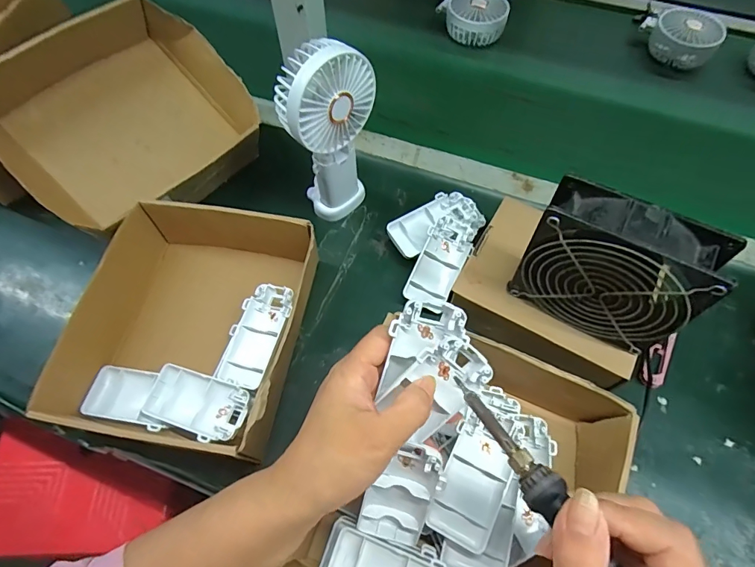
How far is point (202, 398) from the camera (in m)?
0.357
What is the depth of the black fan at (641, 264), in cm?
32.7
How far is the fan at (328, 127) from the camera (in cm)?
41.6
